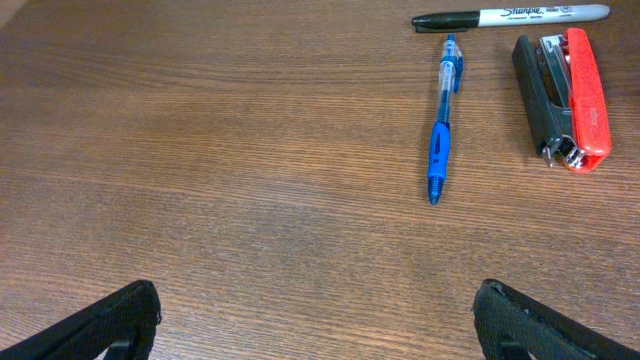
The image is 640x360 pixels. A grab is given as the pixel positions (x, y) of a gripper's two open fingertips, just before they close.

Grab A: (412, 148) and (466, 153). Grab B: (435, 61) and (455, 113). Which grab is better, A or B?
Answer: A

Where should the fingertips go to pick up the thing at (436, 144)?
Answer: [[419, 109], [466, 114]]

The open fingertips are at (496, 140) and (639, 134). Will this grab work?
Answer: Yes

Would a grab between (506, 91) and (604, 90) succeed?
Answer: Yes

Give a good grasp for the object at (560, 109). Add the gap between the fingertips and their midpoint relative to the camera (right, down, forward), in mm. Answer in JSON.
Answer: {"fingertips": [[505, 101], [610, 99]], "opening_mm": 60, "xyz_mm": [152, -52, 209]}

